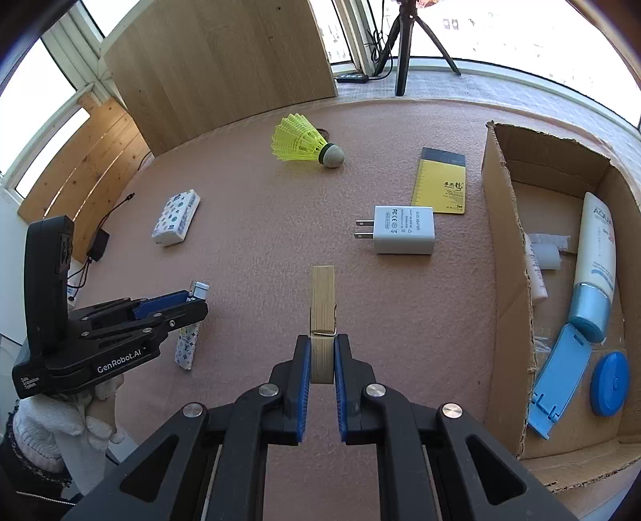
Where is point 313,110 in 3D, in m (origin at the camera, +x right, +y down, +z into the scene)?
(-0.012, -0.255, 0.364)

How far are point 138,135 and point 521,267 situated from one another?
3.051 ft

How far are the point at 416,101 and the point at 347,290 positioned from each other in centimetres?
31.7

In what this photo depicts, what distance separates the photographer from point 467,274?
16.5 cm

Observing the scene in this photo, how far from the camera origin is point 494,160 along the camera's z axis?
14.4 centimetres

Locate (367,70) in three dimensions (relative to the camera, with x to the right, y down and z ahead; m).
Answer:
(0.095, -0.397, 0.396)

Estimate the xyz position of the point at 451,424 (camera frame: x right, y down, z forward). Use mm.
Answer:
(38, 46, 52)

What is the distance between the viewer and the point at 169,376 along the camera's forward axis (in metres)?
0.196

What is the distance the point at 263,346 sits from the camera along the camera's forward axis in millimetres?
185

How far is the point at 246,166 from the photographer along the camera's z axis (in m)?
0.330

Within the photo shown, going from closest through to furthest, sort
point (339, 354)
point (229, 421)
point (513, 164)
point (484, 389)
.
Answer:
point (229, 421), point (339, 354), point (484, 389), point (513, 164)

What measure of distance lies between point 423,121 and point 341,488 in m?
0.396

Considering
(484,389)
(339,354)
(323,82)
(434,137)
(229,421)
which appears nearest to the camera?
(229,421)

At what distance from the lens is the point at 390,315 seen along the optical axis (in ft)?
0.553

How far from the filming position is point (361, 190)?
0.778ft

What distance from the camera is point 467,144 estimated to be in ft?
0.762

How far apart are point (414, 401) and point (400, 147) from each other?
25.6 cm

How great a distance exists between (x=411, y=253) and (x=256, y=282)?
13.6 centimetres

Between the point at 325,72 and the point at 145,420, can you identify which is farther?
the point at 325,72

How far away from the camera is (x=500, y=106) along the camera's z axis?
0.834ft

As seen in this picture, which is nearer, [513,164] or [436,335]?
[436,335]

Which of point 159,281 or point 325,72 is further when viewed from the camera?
point 325,72

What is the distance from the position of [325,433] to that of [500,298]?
152 millimetres
